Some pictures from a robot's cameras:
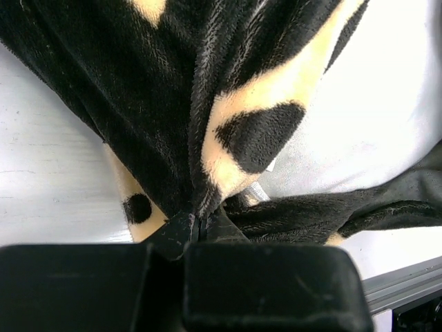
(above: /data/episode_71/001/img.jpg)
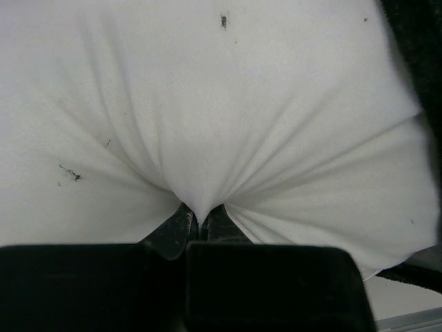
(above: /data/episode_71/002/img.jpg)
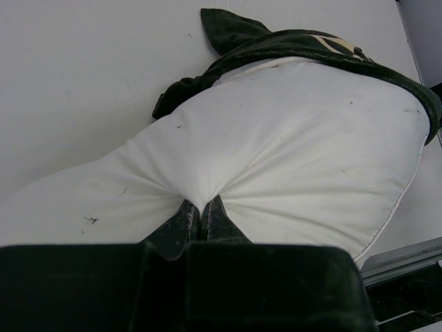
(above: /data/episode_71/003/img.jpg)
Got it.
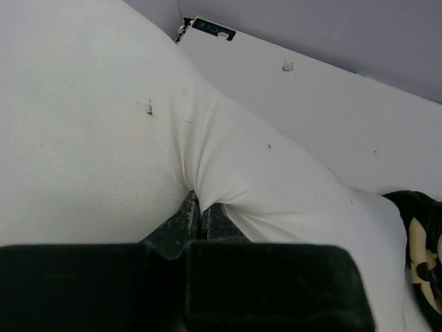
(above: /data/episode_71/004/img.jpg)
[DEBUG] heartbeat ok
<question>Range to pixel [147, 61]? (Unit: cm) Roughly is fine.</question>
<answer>19 centimeters</answer>
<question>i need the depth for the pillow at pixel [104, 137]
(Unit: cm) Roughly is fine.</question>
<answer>19 centimeters</answer>
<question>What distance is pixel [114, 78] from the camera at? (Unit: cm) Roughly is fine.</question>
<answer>19 centimeters</answer>
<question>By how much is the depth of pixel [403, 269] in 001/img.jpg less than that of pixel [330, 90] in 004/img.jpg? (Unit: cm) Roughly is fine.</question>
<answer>22 centimeters</answer>
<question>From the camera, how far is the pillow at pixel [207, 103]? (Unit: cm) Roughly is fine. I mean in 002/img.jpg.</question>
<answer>18 centimeters</answer>
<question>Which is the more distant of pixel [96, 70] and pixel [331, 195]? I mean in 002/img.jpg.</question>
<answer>Pixel [331, 195]</answer>
